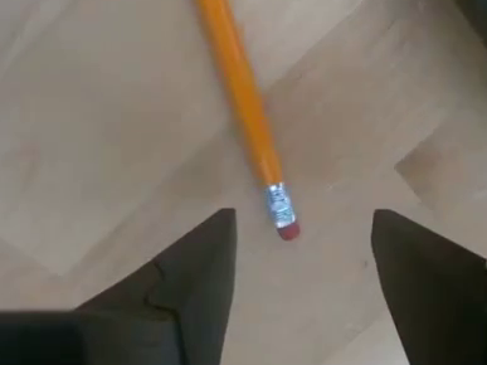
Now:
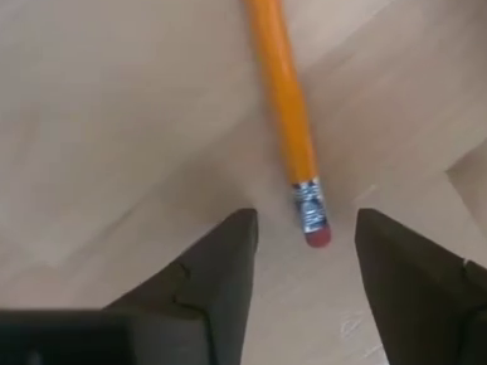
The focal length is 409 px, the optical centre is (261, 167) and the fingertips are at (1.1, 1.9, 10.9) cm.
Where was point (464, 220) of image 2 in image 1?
[415, 205]
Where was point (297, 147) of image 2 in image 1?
[264, 156]
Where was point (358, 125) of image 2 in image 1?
[314, 136]
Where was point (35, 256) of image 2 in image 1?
[47, 267]
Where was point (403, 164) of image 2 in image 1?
[356, 164]
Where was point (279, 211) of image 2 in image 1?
[254, 212]
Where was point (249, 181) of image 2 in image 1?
[227, 190]
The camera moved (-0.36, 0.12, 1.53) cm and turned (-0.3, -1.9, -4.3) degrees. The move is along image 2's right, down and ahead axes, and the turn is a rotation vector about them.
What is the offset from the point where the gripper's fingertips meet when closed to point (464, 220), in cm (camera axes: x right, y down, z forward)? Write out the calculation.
Same point in image 1: (415, 205)
Lens distortion: small
With the camera's turn undone = (415, 205) rotated by (0.3, 1.9, 4.3) degrees = (427, 215)
Shift in x = 427 - 464 = -37 px
Pixels from centre = 427 - 261 = 166 px
Depth = (focal length * move right - pixels from centre * move ahead) / shift = (409 * (-0.36) - 166 * 1.53) / (-37) = (-147.24 - 253.98) / (-37) = -401.22 / (-37) = 10.8 cm
Right of the camera = (x - centre x) * depth / focal length = (464 - 261) * 10.8 / 409 = 5.4 cm
Down from the camera = (y - centre y) * depth / focal length = (220 - 167) * 10.8 / 409 = 1.4 cm
Offset = (right, down, depth) - fingertips = (5.4, 1.4, 10.8) - (1.1, 1.9, 10.9) = (4.3, -0.5, -0.1) cm
Between the fingers? maybe
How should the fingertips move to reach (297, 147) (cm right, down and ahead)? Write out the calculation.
Same point in image 1: (264, 156)
Lens distortion: small
With the camera's turn undone = (264, 156) rotated by (0.3, 1.9, 4.3) degrees = (278, 155)
Shift in x = 278 - 297 = -19 px
Pixels from centre = 278 - 261 = 17 px
Depth = (focal length * move right - pixels from centre * move ahead) / shift = (409 * (-0.36) - 17 * 1.53) / (-19) = (-147.24 - 26.01) / (-19) = -173.25 / (-19) = 9.1 cm
Right of the camera = (x - centre x) * depth / focal length = (297 - 261) * 9.1 / 409 = 0.8 cm
Down from the camera = (y - centre y) * depth / focal length = (147 - 167) * 9.1 / 409 = -0.4 cm
Offset = (right, down, depth) - fingertips = (0.8, -0.4, 9.1) - (1.1, 1.9, 10.9) = (-0.3, -2.3, -1.8) cm
Between the fingers? no
